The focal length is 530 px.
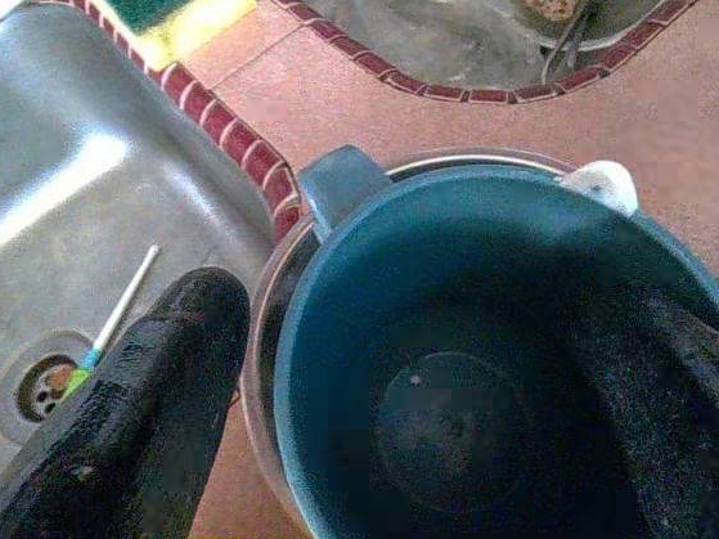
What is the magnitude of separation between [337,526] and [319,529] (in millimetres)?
14

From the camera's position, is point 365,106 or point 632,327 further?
point 365,106

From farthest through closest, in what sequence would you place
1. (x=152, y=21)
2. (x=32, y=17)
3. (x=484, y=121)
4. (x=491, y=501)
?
(x=32, y=17), (x=152, y=21), (x=484, y=121), (x=491, y=501)

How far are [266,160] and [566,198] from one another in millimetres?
165

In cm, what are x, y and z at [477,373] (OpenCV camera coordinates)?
(3.6, 3.2, 15.8)

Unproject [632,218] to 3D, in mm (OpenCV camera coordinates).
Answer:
(51, -10, 95)

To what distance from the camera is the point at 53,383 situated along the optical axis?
15.54 inches

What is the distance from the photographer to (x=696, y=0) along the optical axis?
0.774ft

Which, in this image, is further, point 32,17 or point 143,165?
point 143,165

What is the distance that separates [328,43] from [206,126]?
0.247 ft

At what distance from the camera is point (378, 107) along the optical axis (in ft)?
0.787

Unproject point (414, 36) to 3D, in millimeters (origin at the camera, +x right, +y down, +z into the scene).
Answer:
(45, -190, 418)

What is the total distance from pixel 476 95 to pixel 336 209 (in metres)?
0.139

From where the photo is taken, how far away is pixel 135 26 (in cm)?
25.7

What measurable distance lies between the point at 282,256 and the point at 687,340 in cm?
13.0

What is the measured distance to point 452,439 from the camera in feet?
0.505

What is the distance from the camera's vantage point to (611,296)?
0.311ft

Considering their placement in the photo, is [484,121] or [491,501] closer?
[491,501]

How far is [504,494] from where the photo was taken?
14.4 centimetres

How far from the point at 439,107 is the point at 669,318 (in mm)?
177

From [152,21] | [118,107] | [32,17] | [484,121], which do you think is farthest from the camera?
[118,107]

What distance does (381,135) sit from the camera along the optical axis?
23.3 cm

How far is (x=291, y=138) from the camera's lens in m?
0.241
